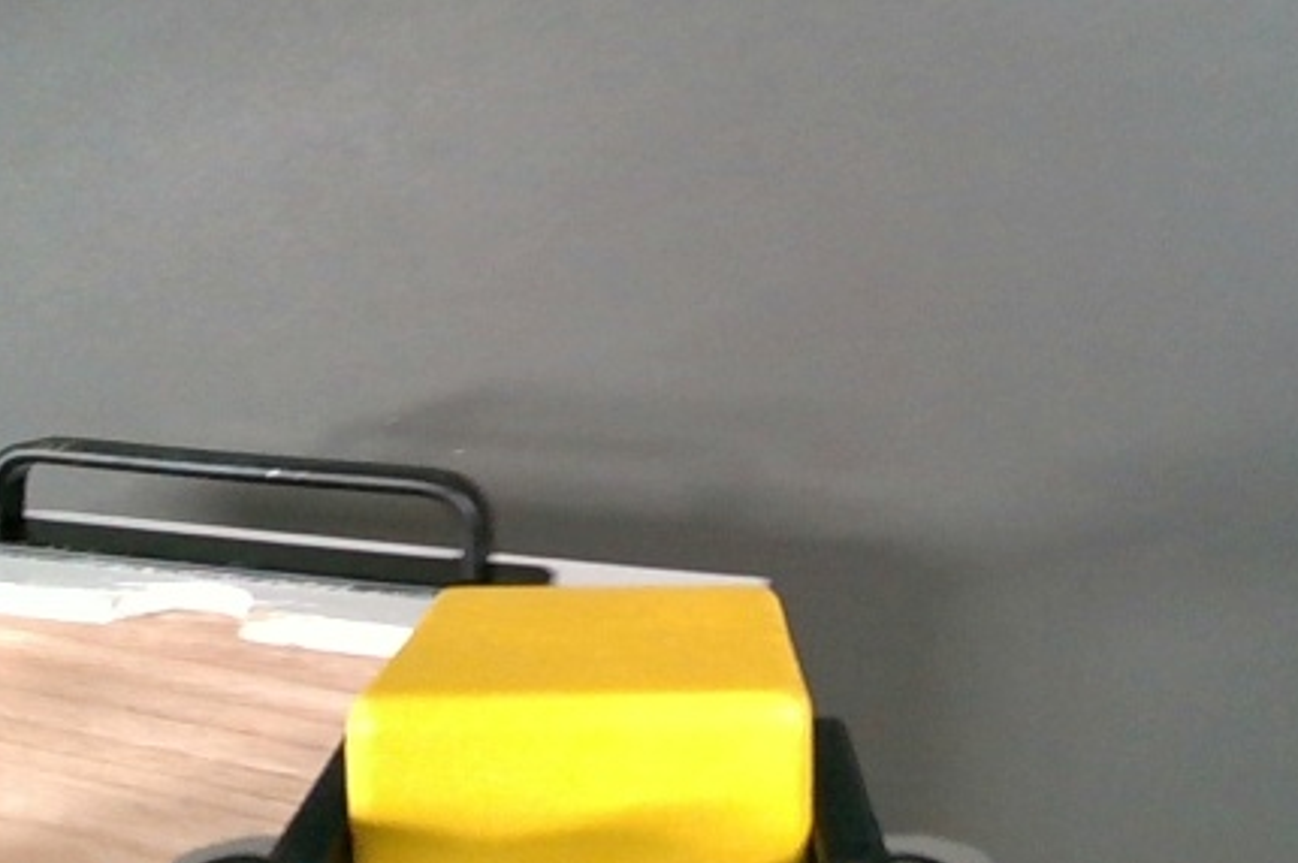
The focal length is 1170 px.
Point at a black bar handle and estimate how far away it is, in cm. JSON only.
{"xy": [1, 511], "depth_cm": 36.3}
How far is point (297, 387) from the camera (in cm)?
49.8
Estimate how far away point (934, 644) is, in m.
0.476
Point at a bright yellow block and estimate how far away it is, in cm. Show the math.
Position in the image: (578, 761)
Edge pixels: (354, 844), (807, 844)
Span in pixels = 807 - 354 = 453 px
Actual span ≈ 5.0 cm
Distance = focal length × actual span / span in pixels = 1170 × 5.0 / 453 = 12.9 cm
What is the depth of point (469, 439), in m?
0.490
